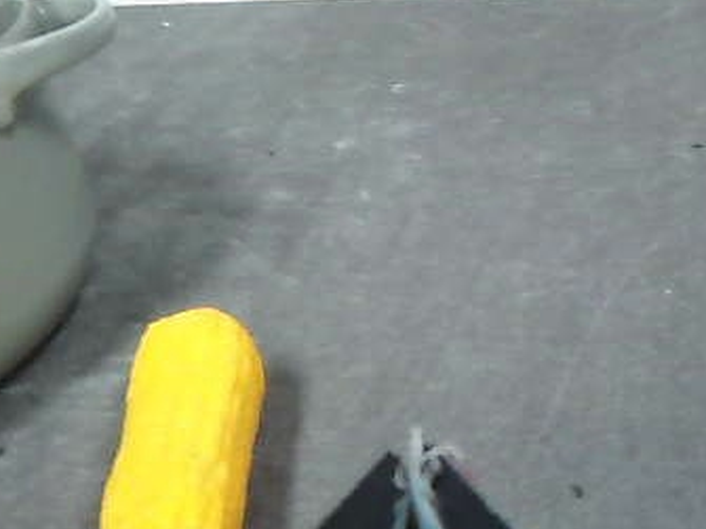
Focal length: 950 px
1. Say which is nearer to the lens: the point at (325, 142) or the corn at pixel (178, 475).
the corn at pixel (178, 475)
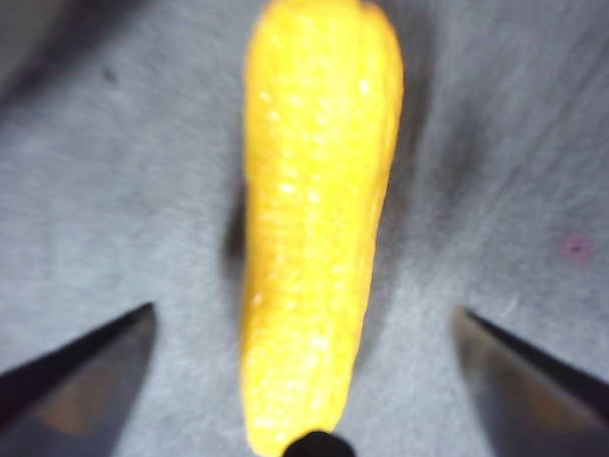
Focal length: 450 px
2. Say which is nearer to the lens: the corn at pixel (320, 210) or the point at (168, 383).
the corn at pixel (320, 210)
